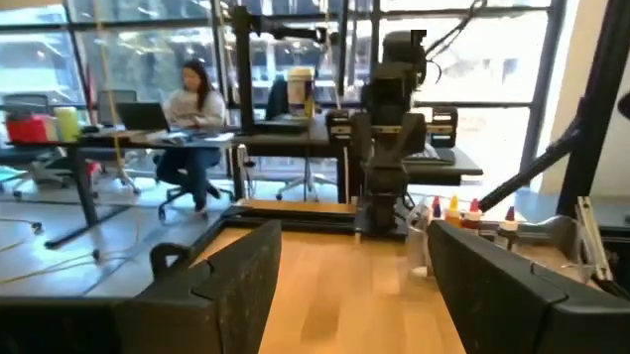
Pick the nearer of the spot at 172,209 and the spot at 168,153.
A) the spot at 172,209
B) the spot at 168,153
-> B) the spot at 168,153
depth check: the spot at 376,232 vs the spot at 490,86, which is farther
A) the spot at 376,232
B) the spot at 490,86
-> B) the spot at 490,86
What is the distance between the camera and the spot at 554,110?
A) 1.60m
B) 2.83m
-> B) 2.83m
